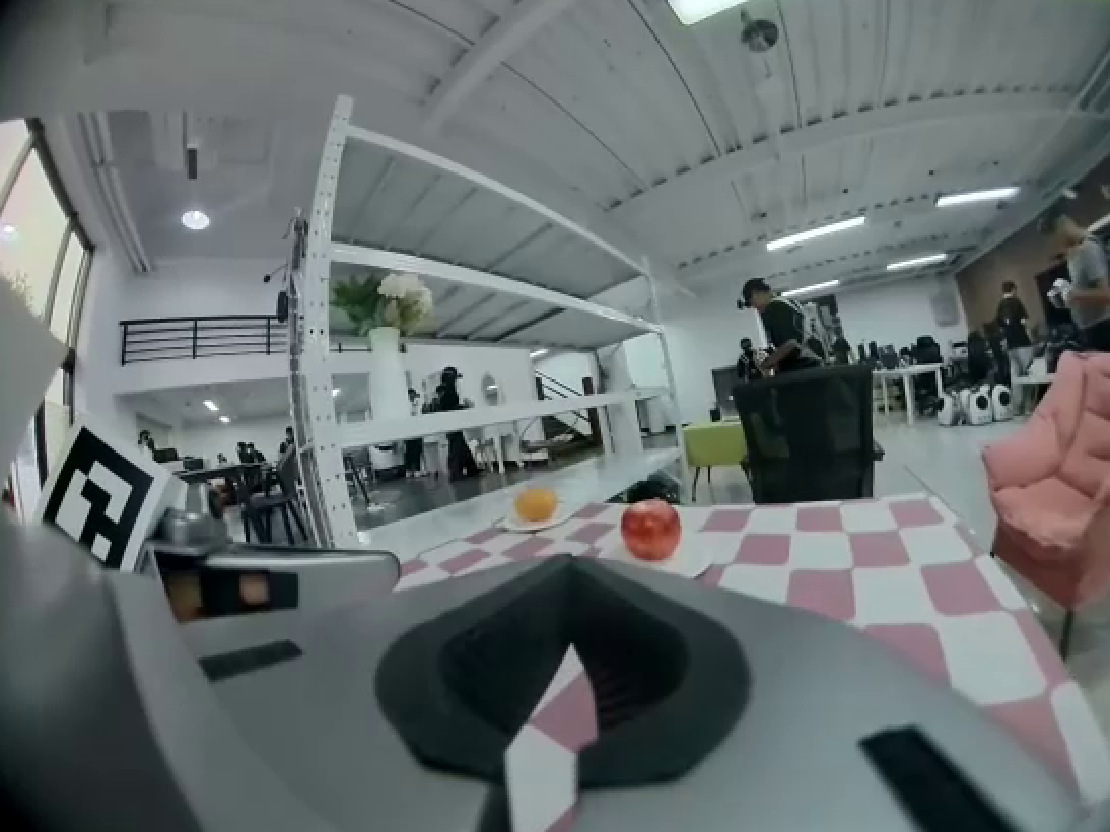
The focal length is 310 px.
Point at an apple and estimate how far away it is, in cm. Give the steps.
Location: (648, 526)
Edges: (621, 530), (680, 530)
Size in the image = 680 − 621 = 59 px
Actual size ≈ 7.5 cm
Distance = focal length × actual size ÷ size in the image = 310 × 7.5 ÷ 59 = 39.4 cm
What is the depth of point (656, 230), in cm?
322.3
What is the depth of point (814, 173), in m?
2.170
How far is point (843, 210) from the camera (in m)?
2.780
